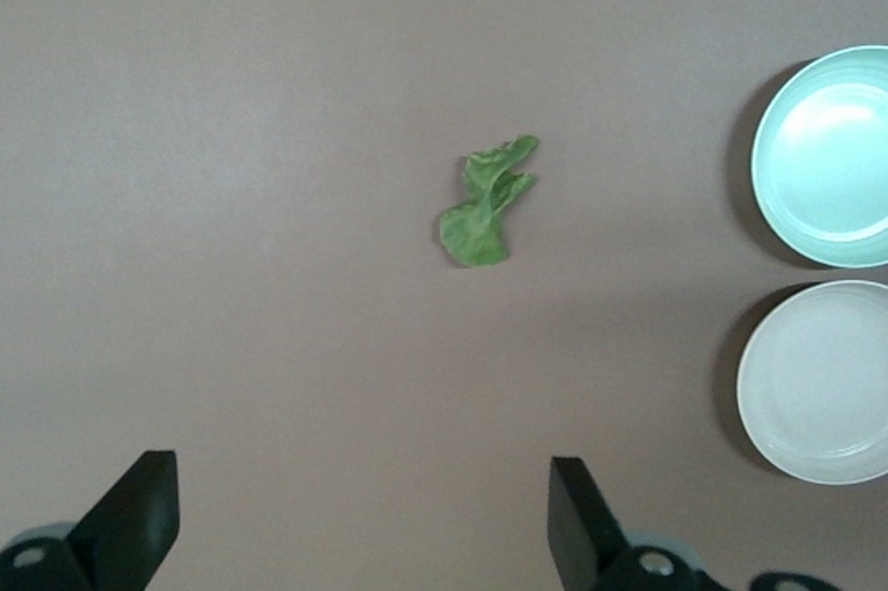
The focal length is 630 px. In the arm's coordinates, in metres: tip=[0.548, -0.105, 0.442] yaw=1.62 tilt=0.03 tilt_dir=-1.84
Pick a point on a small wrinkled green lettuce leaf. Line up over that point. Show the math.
Small wrinkled green lettuce leaf: pixel (473, 225)
Spot straight below the gripper: (406, 277)
Offset right in the picture ≈ 0.062 m
Offset up in the picture ≈ 0.050 m
Picture right, in the arm's axes = (cos(yaw), sin(yaw)) = (cos(1.62), sin(1.62)) = (-0.049, 0.999)
Picture up, in the arm's axes = (-sin(yaw), cos(yaw)) = (-0.999, -0.049)
Move = offset right × picture right + offset up × picture up = 0.062 × (-0.049, 0.999) + 0.050 × (-0.999, -0.049) = (-0.053, 0.059) m
New position = tip + move = (0.548, -0.105) + (-0.053, 0.059) = (0.495, -0.046) m
Length of the move = √((-0.053)² + 0.059²) = 0.079 m
Lined up before moving (within 0.02 m)? 0.079 ≥ 0.02, so no
